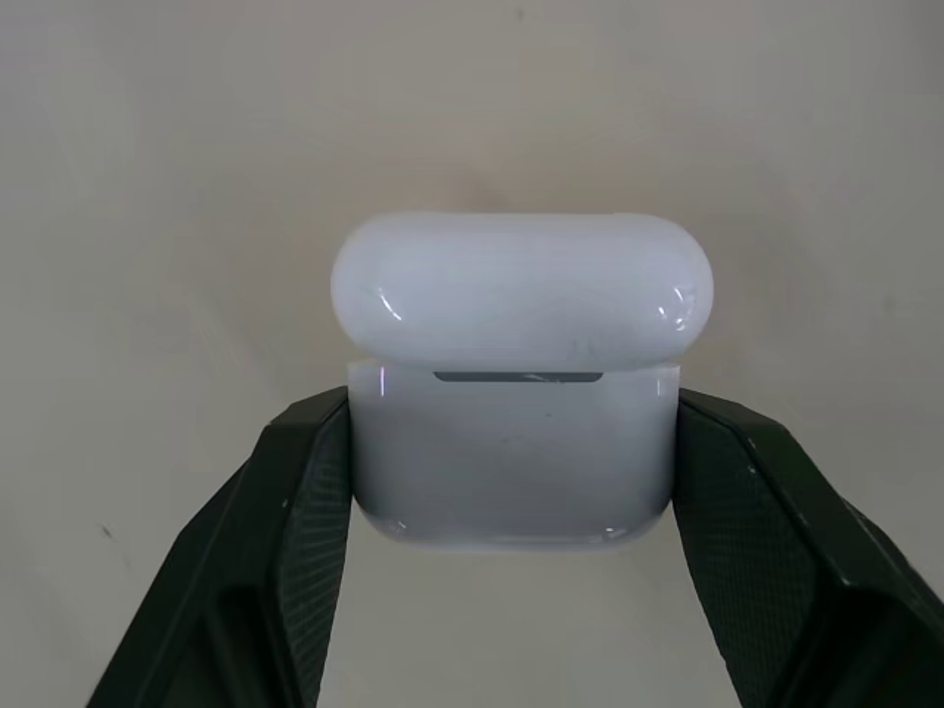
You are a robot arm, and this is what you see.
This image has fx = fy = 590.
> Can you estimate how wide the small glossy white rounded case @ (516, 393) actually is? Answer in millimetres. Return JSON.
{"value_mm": 49}
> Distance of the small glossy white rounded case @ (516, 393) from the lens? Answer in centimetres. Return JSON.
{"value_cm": 8.2}
